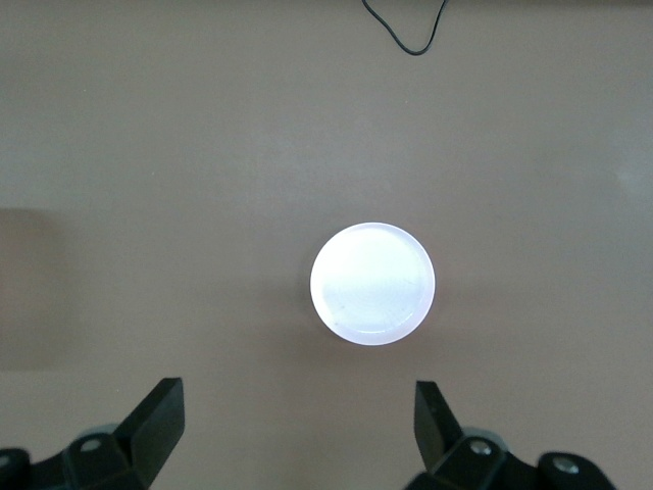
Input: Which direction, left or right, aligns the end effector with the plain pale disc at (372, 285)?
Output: right
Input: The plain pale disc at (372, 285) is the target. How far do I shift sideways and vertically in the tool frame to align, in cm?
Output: right 8.2 / down 5.0
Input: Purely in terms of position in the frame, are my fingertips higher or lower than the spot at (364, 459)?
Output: higher
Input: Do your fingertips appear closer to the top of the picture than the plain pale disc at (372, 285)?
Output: no
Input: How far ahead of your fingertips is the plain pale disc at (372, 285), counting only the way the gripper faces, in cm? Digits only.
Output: 43.6
